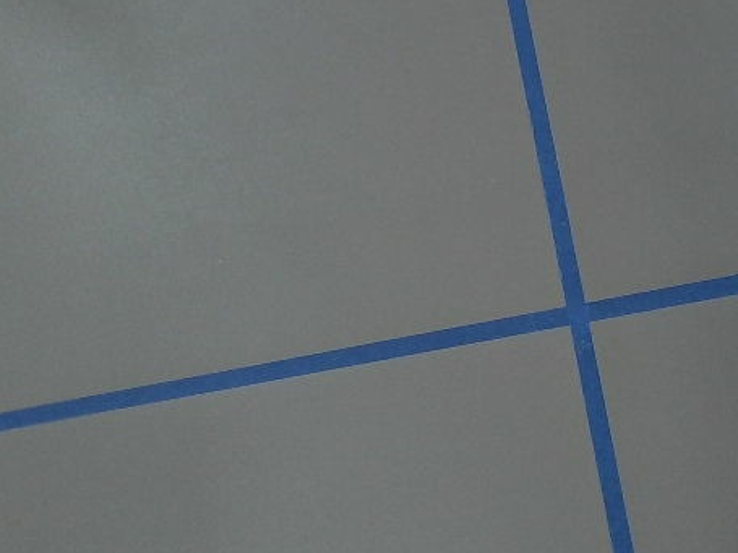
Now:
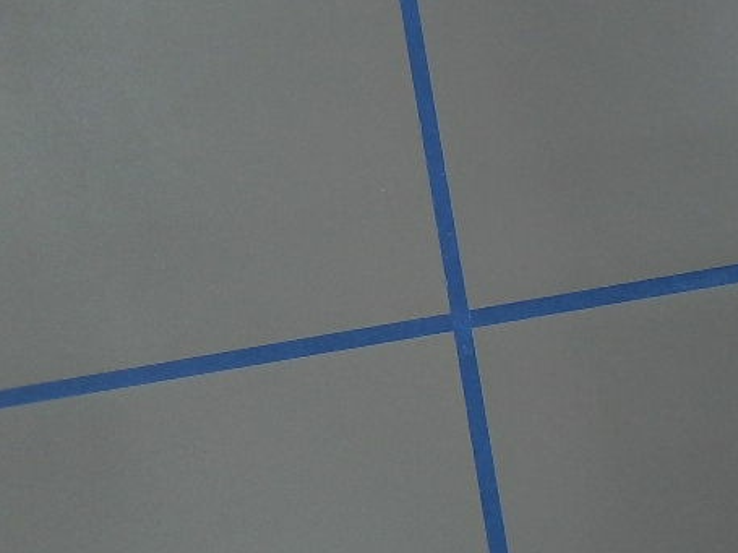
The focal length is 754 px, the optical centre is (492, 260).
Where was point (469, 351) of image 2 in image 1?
[587, 346]
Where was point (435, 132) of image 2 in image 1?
[545, 119]
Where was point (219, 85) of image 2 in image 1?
[323, 80]
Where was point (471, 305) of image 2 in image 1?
[587, 298]
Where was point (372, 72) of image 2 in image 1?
[478, 60]
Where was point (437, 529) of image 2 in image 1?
[558, 536]
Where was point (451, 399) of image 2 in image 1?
[569, 397]
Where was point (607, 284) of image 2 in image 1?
[734, 273]
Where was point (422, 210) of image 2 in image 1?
[533, 199]
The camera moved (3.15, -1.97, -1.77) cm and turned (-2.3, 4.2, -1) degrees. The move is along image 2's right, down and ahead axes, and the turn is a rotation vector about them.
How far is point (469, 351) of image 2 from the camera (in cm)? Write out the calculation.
Match in image 1: (587, 346)
Lens distortion: small
Without the rotation = (587, 346) rotated by (2.3, -4.2, 1) degrees = (530, 316)
Disparity in x = 530 − 469 = 61 px
Pixels from centre = 530 − 492 = 38 px
Depth = (focal length × move right − pixels from centre × move ahead) ÷ disparity = (754 × 3.15 − 38 × (-1.77)) ÷ 61 = (2375.1 − (-67.26)) ÷ 61 = 2442.36 ÷ 61 = 40.0 cm
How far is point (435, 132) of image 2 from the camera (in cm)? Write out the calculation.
Match in image 1: (545, 119)
Lens distortion: small
Without the rotation = (545, 119) rotated by (2.3, -4.2, 1) degrees = (493, 88)
Disparity in x = 493 − 435 = 58 px
Pixels from centre = 493 − 492 = 1 px
Depth = (focal length × move right − pixels from centre × move ahead) ÷ disparity = (754 × 3.15 − 1 × (-1.77)) ÷ 58 = (2375.1 − (-1.77)) ÷ 58 = 2376.87 ÷ 58 = 41.0 cm
